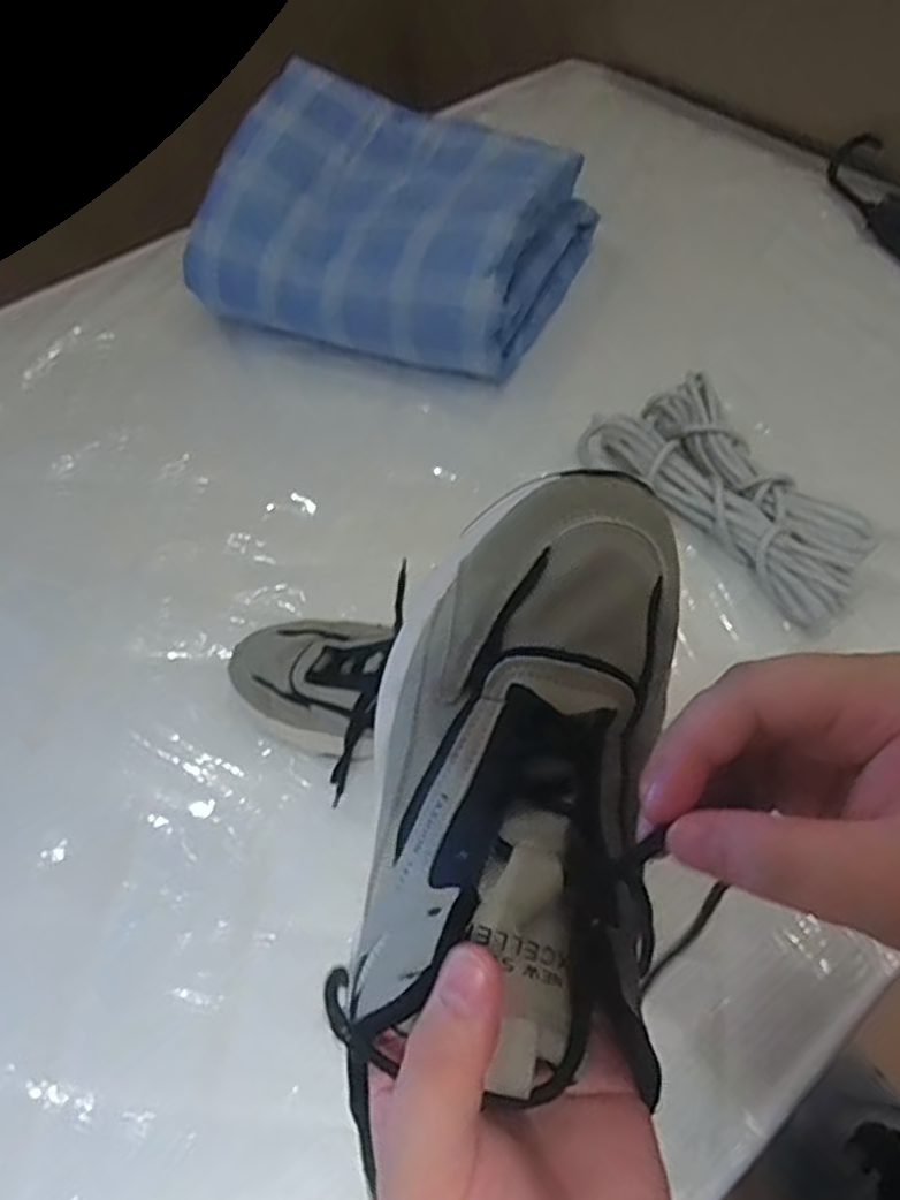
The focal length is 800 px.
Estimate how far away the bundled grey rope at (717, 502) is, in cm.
71.8
